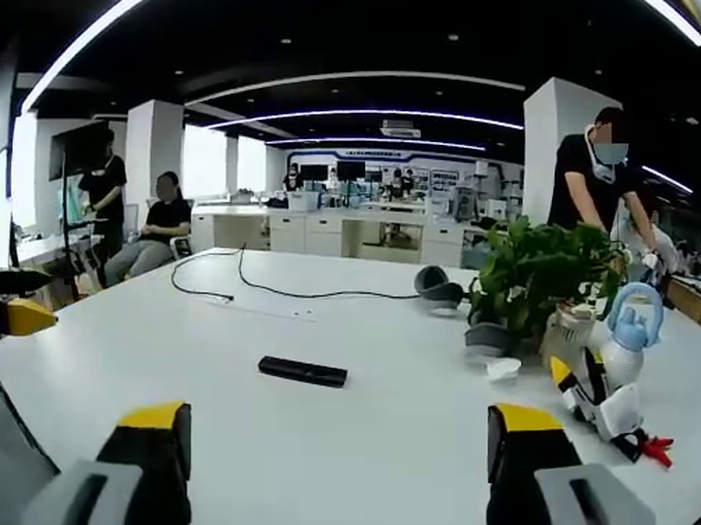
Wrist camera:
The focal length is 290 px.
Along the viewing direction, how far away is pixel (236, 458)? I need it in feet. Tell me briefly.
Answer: Approximately 0.9 feet.
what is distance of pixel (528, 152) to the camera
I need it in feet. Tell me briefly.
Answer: 7.4 feet or so.
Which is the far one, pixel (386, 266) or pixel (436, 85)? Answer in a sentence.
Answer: I think pixel (436, 85).
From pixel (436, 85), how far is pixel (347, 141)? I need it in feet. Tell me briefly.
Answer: About 7.9 feet, straight-line.
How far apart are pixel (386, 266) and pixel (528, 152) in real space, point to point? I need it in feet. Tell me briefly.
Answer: Straight line: 7.1 feet.
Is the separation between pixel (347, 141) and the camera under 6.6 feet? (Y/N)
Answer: N
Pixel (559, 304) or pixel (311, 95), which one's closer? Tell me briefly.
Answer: Looks like pixel (559, 304).
